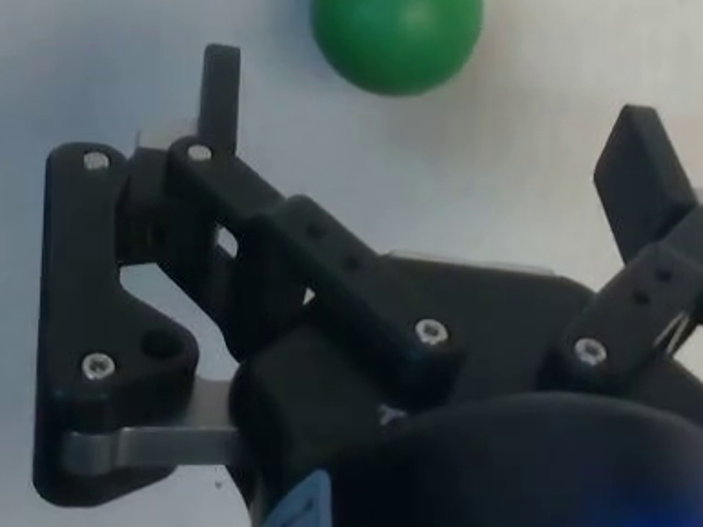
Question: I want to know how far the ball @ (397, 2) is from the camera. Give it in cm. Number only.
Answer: 26.2

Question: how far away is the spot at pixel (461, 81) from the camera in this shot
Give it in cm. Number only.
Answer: 31.7

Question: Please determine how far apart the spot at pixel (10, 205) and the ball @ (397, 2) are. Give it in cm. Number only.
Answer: 15.6

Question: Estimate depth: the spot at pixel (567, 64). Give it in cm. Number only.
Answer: 31.2

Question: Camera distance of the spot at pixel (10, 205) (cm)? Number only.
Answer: 35.1

